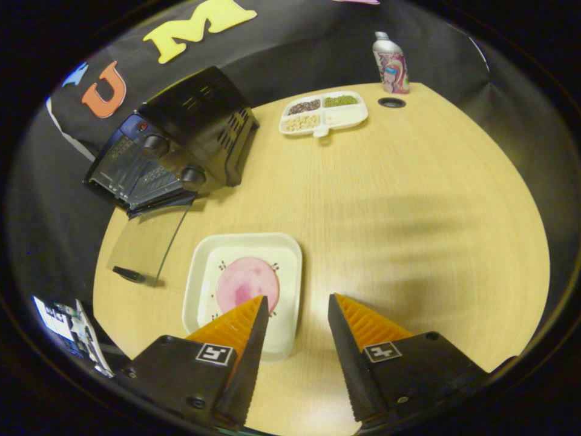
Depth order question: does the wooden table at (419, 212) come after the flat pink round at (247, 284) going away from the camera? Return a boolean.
false
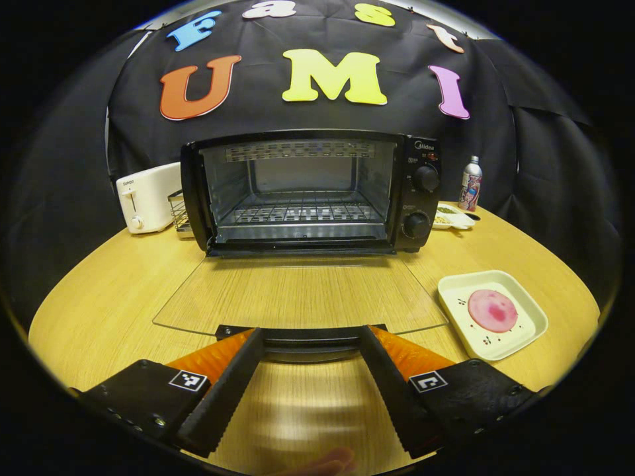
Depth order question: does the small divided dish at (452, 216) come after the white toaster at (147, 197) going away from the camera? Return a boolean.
true
